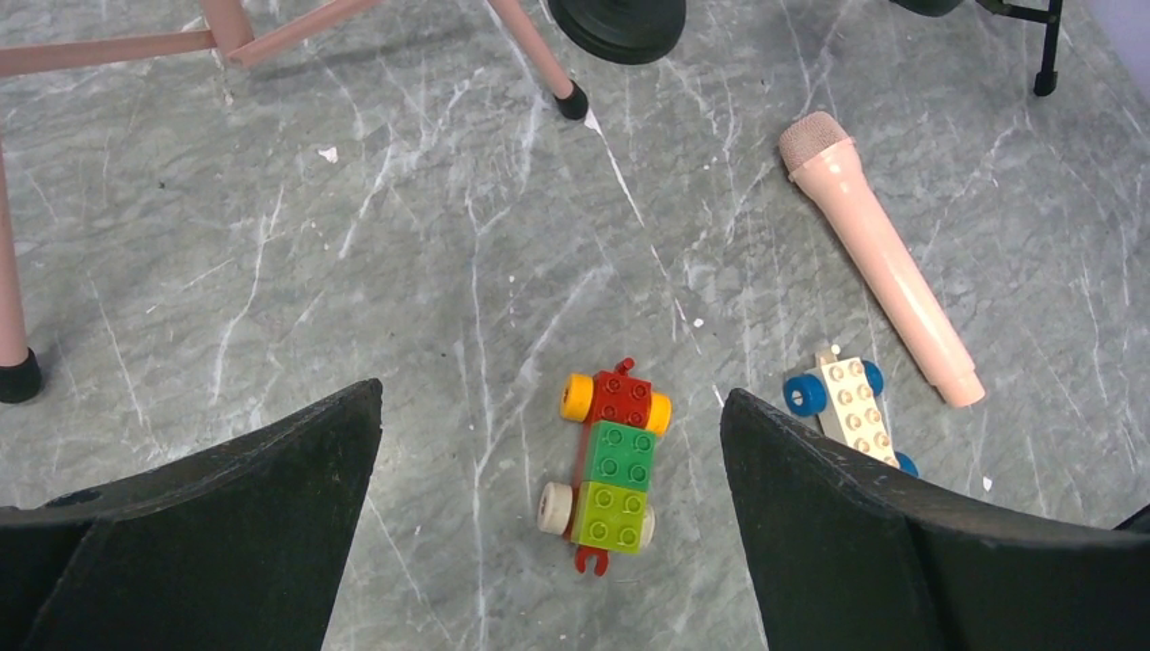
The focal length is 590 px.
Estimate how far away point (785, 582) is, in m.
0.11
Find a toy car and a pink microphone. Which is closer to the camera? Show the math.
Toy car: pixel (597, 511), depth ≈ 29.7 cm
Pink microphone: pixel (817, 145), depth ≈ 41.0 cm
Compare the depths: 29.7 < 41.0
Closer: toy car
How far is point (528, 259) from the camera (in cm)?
37.7
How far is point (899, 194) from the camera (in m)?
0.47
